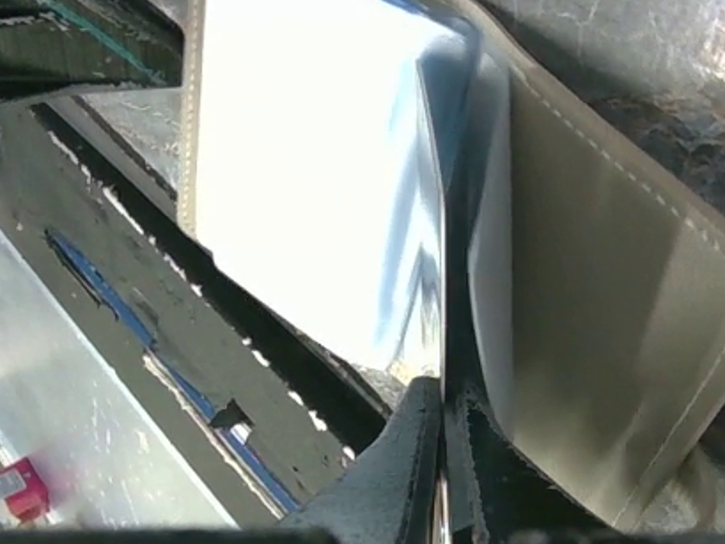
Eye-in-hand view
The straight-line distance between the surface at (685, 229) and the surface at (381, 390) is 5.0 inches.
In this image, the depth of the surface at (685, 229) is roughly 4.9 inches.
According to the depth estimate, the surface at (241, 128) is 7.8 inches from the camera.
